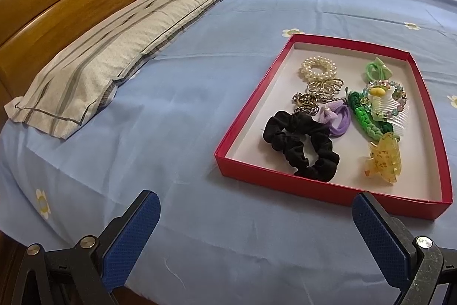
> For the shallow red box at (427, 125) to reach the location of the black scrunchie at (299, 123), what distances along the camera's left/right, up/down and forward/back are needed?
1) left: 15.9 centimeters, up: 0.2 centimeters, forward: 1.2 centimeters
2) right: 15.9 centimeters, up: 0.2 centimeters, forward: 1.2 centimeters
1
> Hey, quick question: would the black scrunchie be too wide for the gripper if the fingers open to 3 centimeters?
1) Yes
2) No
1
